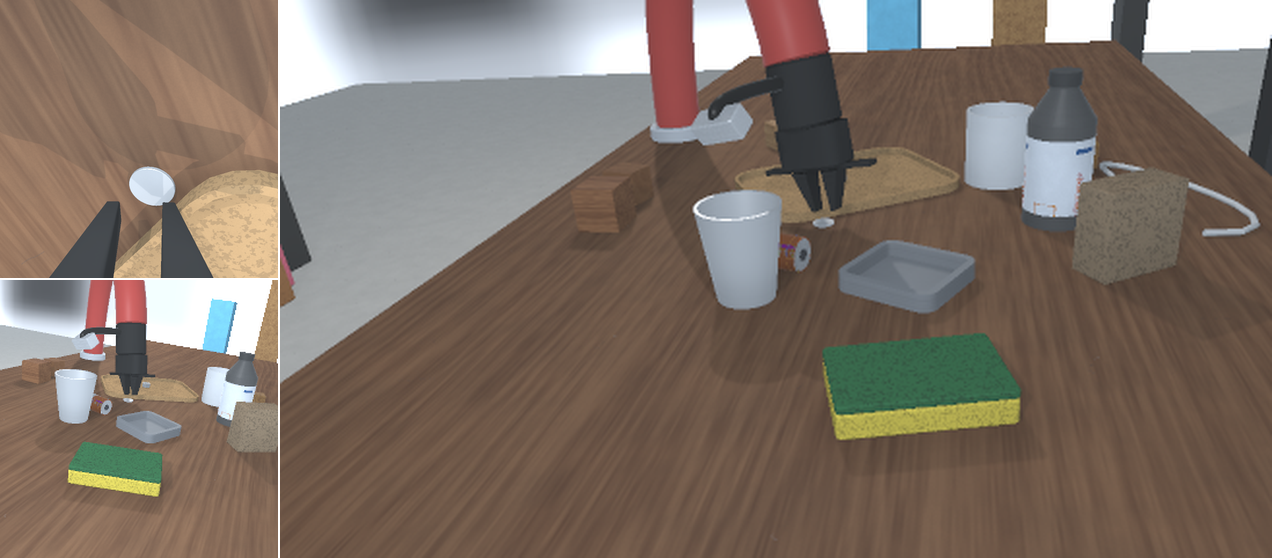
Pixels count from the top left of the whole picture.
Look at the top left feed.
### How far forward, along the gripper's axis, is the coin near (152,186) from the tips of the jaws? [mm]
about 12 millimetres

